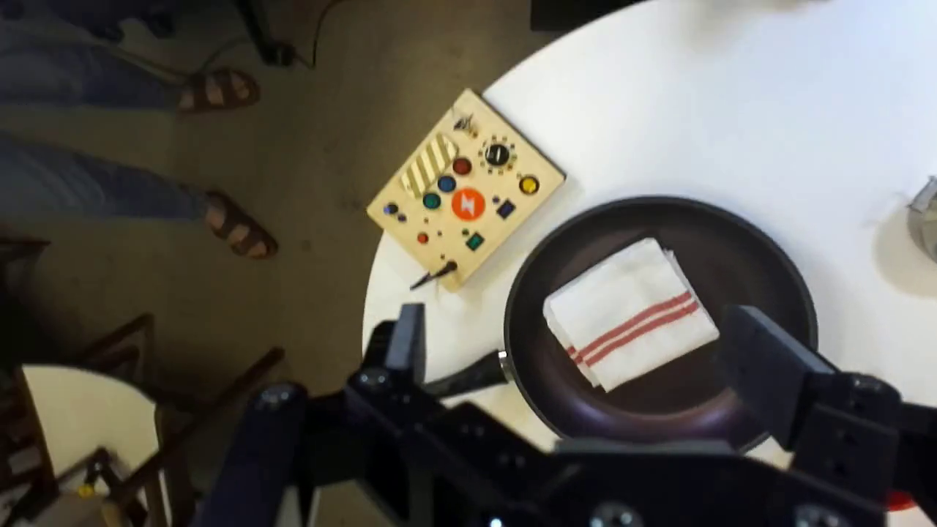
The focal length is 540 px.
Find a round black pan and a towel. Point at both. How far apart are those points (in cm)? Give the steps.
Round black pan: at (755, 270), depth ≈ 57.5 cm
Towel: at (629, 315), depth ≈ 60.1 cm
Gap across the image ≈ 13.6 cm
Depth gap = 60.1 - 57.5 = 2.6 cm
Straight-line distance = sqrt(gap across the image^2 + depth gap^2) = sqrt(13.6^2 + 2.6^2) = 13.8 cm
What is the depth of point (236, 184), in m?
1.86
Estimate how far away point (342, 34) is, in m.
1.64
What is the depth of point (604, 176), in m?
0.61
